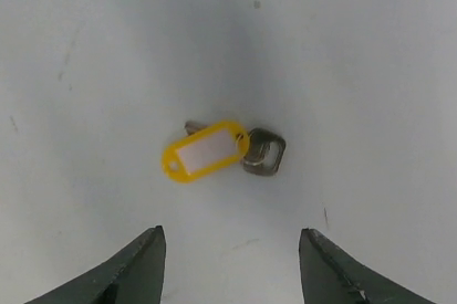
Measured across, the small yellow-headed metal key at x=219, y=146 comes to 2.4 cm.
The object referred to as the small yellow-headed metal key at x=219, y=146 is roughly 4.9 cm long.
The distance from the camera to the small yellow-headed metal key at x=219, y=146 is 23.0 cm.
